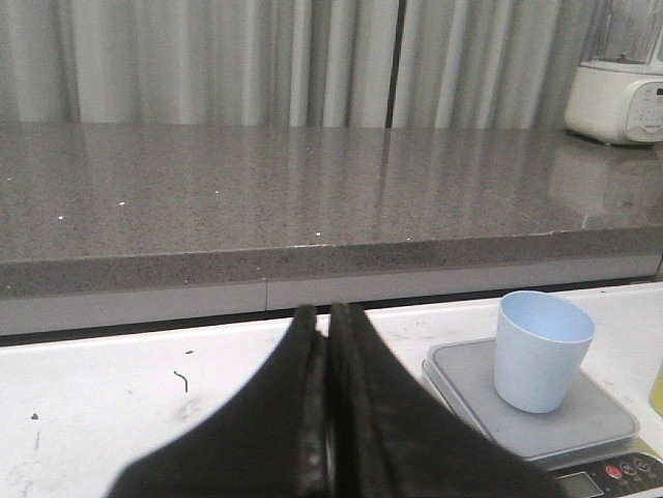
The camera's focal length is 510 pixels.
Q1. Is the cup @ (544, 376) nearer the camera than the white appliance @ (615, 99), or is it the reverse?
A1. The cup

Q2. If you measured the cup @ (544, 376) with a tape, what would you get along its longest side?
A2. 10.0 cm

Q3. For this image, determine the depth of the scale @ (585, 441).
A3. 41.3 cm

